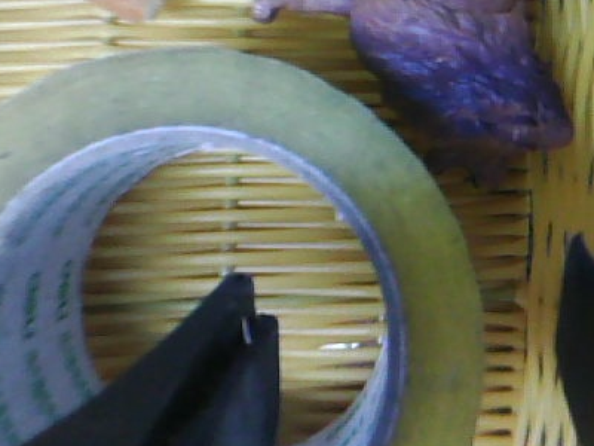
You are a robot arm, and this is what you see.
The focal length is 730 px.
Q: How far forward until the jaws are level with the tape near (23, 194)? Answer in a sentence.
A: Moving straight along its axis, the tool tip reaches the level of the tape near (23, 194) after 0.024 m.
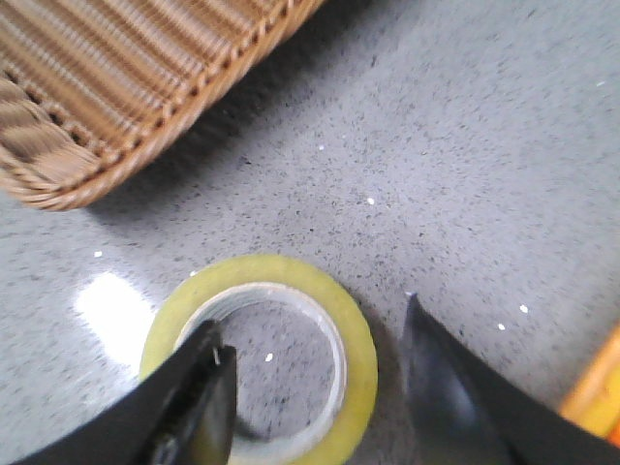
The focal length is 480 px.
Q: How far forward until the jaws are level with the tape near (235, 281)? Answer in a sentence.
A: Moving straight along its axis, the tool tip reaches the level of the tape near (235, 281) after 0.108 m.
